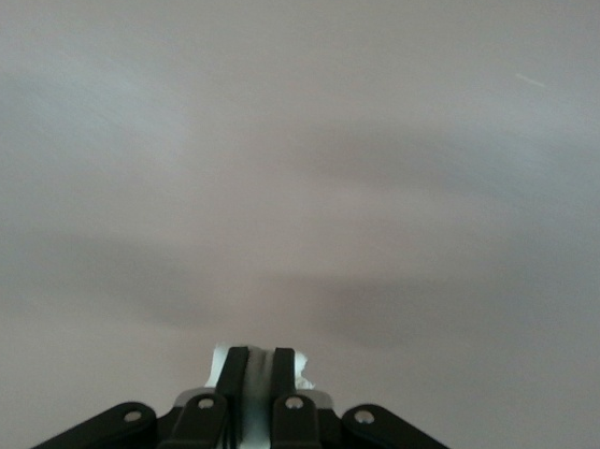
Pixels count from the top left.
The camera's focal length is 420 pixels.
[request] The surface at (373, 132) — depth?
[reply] roughly 0.236 meters
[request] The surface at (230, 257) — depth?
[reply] roughly 0.250 meters
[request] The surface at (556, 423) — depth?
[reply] roughly 0.279 meters
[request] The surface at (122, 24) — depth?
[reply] roughly 0.221 meters
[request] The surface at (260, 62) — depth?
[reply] roughly 0.227 meters
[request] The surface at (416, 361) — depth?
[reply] roughly 0.268 meters
